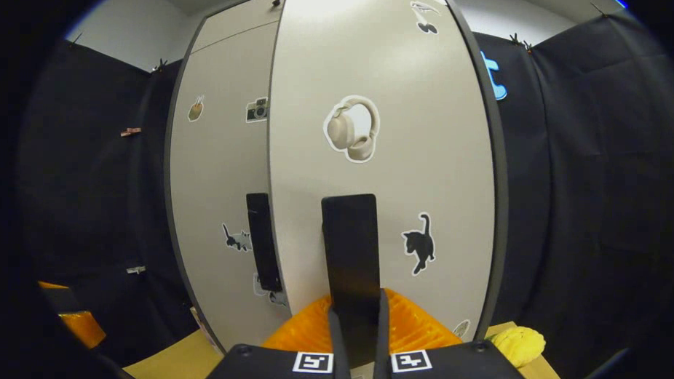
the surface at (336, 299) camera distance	9.8 cm
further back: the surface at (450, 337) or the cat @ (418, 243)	The cat @ (418, 243)
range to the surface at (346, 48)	12.8 cm
